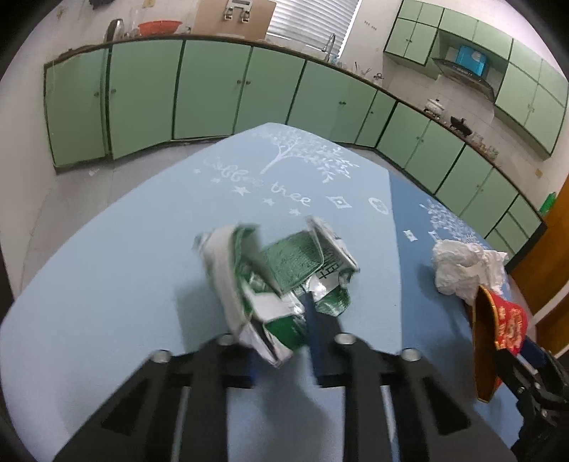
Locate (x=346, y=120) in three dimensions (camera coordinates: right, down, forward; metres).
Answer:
(0.583, -1.141, 1.767)

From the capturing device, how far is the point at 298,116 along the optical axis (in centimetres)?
152.4

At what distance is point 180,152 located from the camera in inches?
46.21

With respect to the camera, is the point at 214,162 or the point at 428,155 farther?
the point at 428,155

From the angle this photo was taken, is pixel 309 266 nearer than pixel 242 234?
No

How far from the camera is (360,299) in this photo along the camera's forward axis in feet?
0.511

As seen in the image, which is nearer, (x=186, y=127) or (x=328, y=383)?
(x=328, y=383)

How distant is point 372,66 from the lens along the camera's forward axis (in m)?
1.838

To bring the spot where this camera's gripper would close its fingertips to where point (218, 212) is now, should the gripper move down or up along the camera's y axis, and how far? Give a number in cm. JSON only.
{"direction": "up", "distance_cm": 6.0}

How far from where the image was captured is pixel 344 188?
0.270 meters

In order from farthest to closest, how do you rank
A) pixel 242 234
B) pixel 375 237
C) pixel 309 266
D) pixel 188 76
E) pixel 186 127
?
1. pixel 186 127
2. pixel 188 76
3. pixel 375 237
4. pixel 309 266
5. pixel 242 234

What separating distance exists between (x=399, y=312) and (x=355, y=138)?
7.461 feet

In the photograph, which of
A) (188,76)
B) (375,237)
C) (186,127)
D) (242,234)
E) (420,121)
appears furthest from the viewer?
(420,121)

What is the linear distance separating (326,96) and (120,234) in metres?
1.839

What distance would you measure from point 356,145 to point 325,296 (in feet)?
7.934

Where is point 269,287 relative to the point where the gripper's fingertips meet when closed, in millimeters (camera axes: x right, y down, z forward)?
(-7, -14, -33)

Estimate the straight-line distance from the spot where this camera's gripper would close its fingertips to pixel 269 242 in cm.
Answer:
5.4

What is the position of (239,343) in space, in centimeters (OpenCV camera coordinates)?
(-1.8, 4.0, 7.9)

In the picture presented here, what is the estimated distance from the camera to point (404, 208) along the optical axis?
288 mm

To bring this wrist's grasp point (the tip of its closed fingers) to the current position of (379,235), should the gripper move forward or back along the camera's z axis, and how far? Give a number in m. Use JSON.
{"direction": "forward", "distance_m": 0.089}

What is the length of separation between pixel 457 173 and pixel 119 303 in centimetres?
240.3

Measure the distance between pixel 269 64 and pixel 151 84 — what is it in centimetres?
75.8

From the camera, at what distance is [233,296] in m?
0.082

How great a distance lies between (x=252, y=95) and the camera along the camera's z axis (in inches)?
47.93

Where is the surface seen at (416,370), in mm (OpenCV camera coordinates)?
(45, 44, 55)

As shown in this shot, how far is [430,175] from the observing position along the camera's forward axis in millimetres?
1816

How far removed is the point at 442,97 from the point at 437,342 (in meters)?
2.992
